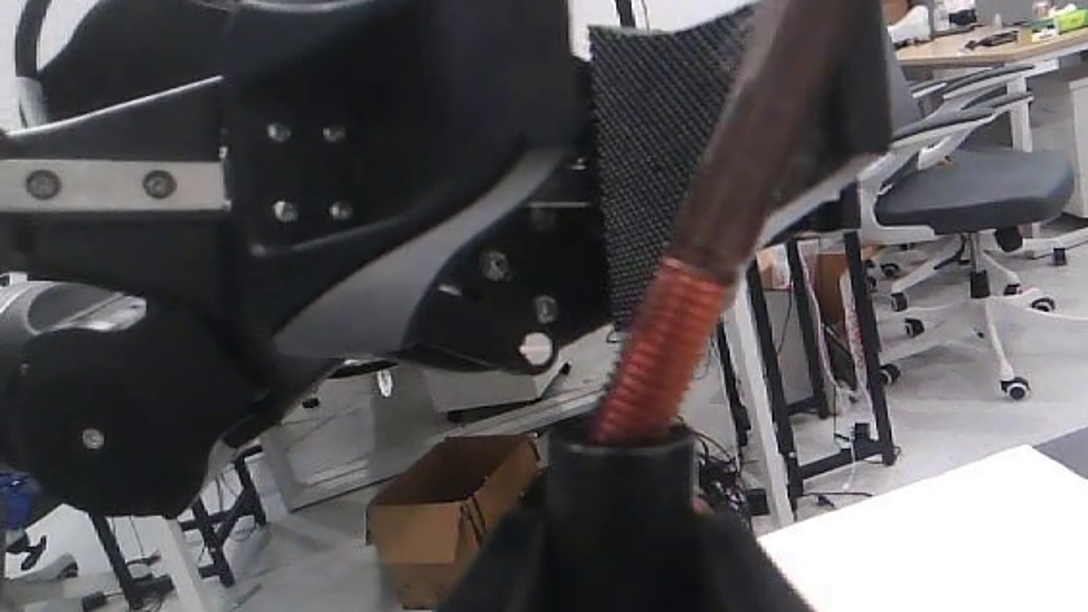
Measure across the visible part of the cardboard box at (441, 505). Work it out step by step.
True span ≈ 40.4 cm
Endpoints: (389, 575), (493, 437)
Span in the image = √((493 - 389)² + (575 - 437)²) = 173 px
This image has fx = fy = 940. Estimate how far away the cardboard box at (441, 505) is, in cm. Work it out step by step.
Depth = focal length · true span / span in the image = 940 · 40.4 / 173 = 219.5 cm
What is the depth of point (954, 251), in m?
2.932
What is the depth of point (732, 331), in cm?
202.8
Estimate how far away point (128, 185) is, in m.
0.161
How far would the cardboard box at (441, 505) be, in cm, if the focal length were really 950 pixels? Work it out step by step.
Depth = focal length · true span / span in the image = 950 · 40.4 / 173 = 221.8 cm
